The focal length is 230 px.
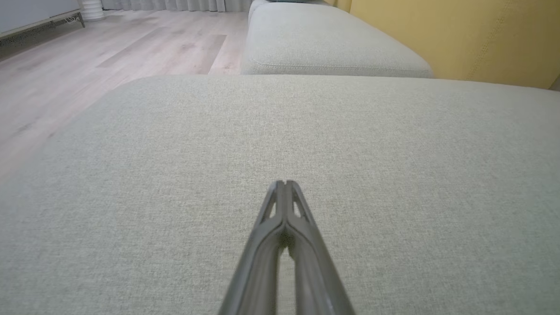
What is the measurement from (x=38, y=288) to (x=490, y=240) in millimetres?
349

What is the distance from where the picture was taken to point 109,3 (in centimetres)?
310.0

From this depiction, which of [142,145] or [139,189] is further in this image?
[142,145]

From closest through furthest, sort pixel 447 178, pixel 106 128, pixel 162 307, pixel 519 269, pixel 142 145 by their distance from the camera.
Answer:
1. pixel 162 307
2. pixel 519 269
3. pixel 447 178
4. pixel 142 145
5. pixel 106 128

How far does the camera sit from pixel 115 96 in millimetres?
378

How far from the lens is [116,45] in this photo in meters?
1.836

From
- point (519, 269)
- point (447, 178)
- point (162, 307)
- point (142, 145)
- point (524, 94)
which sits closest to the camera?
point (162, 307)

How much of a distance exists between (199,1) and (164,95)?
3561 millimetres

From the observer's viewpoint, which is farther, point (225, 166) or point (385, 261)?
point (225, 166)

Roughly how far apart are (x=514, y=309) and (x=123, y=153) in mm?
371

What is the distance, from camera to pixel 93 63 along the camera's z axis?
151.8cm

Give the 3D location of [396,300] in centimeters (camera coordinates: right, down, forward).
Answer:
(8.1, 9.9, 15.4)

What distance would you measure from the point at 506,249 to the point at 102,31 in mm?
3016

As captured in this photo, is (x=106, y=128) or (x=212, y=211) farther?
(x=106, y=128)

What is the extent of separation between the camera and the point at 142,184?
0.709ft

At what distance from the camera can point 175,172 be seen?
227 millimetres

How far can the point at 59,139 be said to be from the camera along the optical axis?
0.933ft

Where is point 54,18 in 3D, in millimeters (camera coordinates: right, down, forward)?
(-1955, -1214, 1968)

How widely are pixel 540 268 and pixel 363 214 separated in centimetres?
14.7

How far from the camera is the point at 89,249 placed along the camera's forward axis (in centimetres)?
17.1

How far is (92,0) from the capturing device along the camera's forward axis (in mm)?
2474

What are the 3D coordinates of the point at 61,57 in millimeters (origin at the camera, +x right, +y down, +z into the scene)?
(-1526, -700, 1597)

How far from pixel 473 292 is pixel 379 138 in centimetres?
16.9
